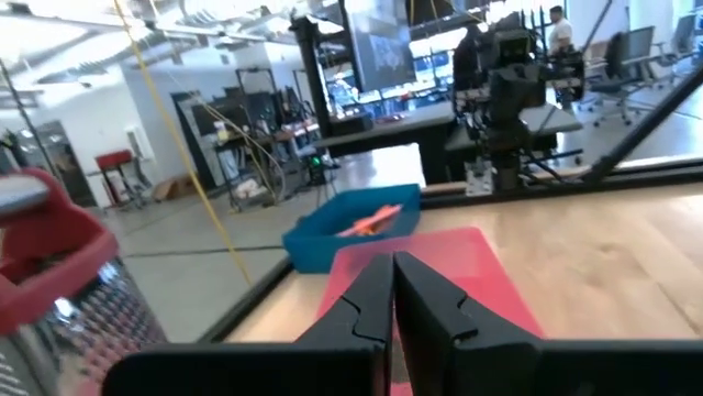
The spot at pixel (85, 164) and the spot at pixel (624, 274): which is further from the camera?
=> The spot at pixel (85, 164).
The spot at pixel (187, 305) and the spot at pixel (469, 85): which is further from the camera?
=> The spot at pixel (187, 305).
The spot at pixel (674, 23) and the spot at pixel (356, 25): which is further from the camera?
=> The spot at pixel (674, 23).
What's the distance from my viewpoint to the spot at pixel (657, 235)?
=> Roughly 461 millimetres.
